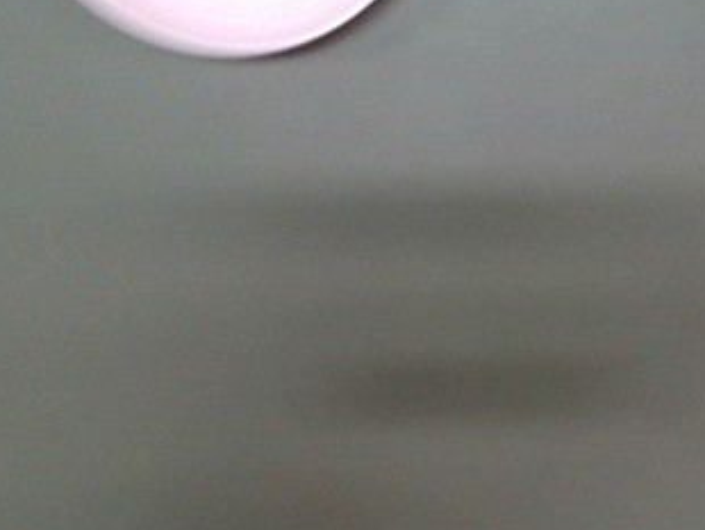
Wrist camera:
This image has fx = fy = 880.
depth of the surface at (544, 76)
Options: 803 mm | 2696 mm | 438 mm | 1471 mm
438 mm
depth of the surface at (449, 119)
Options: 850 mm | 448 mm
448 mm
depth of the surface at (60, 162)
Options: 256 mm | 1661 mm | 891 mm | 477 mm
477 mm
